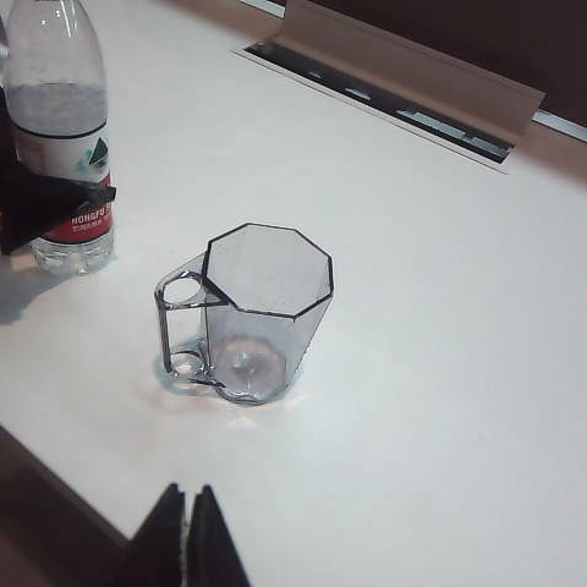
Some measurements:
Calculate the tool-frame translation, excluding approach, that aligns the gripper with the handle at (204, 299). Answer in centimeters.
left: 1.7 cm, then down: 8.8 cm
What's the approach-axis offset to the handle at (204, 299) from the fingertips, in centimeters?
20.6 cm
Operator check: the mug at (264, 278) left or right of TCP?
right
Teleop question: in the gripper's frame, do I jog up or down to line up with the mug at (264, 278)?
down
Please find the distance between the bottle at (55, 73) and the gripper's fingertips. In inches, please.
11.7 in
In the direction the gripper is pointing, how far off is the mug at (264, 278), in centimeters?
25.9 cm
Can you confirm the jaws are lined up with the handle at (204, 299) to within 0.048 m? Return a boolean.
false
